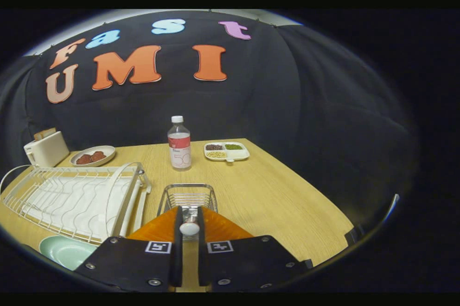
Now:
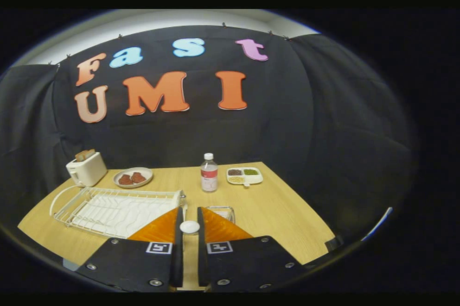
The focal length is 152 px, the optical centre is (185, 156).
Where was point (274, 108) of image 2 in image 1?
[257, 81]
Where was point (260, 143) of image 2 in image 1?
[243, 119]
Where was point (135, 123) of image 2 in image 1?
[101, 98]
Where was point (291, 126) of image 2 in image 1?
[278, 102]
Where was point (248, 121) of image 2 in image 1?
[228, 94]
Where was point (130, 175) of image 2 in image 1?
[90, 154]
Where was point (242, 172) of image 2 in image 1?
[223, 147]
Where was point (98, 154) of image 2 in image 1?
[58, 134]
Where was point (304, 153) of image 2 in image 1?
[293, 133]
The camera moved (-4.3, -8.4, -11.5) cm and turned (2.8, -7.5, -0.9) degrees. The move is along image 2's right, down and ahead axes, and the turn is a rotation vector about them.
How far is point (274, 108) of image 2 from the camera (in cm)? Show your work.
Match in image 1: (257, 81)
Lens distortion: too large to triangulate
Depth ≈ 65.5 cm
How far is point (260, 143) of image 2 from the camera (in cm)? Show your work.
Match in image 1: (243, 119)
Lens distortion: too large to triangulate
Depth ≈ 73.9 cm
